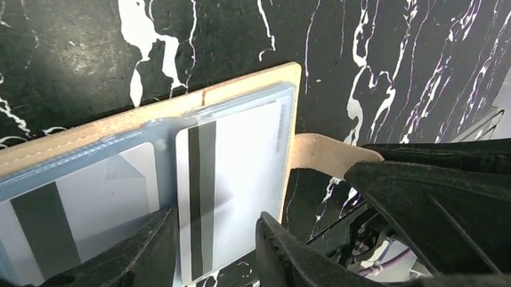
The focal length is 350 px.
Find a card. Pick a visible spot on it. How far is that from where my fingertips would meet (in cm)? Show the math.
Where the fingertips would meet: at (215, 219), depth: about 14.9 cm
Card: at (54, 226), depth: about 11.1 cm
Forward = object depth - fingertip depth = 11.1 - 14.9 = -3.8 cm
Right of the fingertips: about -5.1 cm
Down from the fingertips: about -0.2 cm
Total distance = sqrt(forward^2 + right^2 + down^2) = sqrt((-3.8)^2 + (-5.1)^2 + (-0.2)^2) = 6.4 cm
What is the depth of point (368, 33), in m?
0.194
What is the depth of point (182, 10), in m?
0.115
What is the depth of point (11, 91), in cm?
9.3
